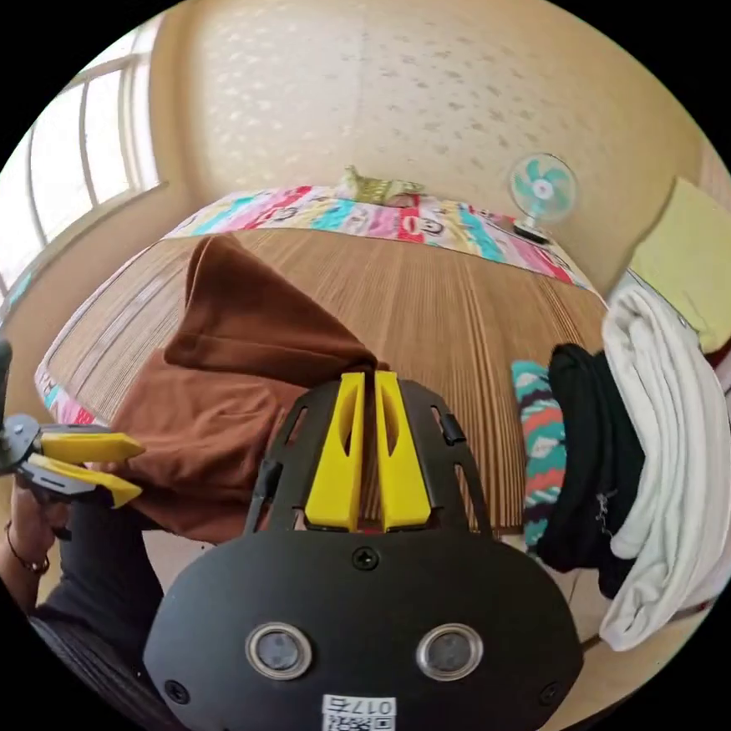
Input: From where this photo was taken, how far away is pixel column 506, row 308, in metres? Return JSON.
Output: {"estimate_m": 0.538}
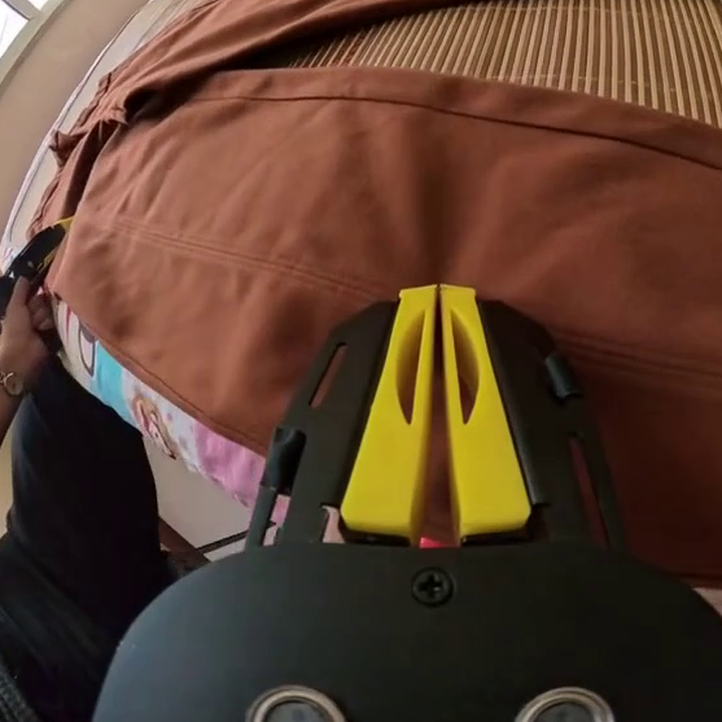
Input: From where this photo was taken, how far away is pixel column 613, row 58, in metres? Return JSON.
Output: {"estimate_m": 0.103}
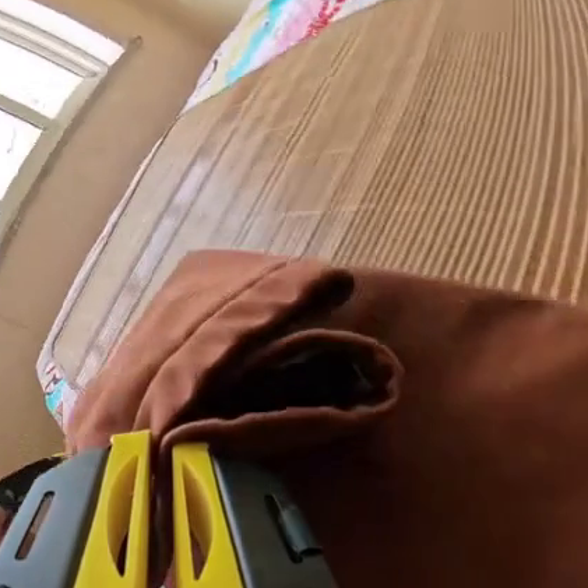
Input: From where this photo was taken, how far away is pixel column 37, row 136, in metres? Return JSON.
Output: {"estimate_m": 1.548}
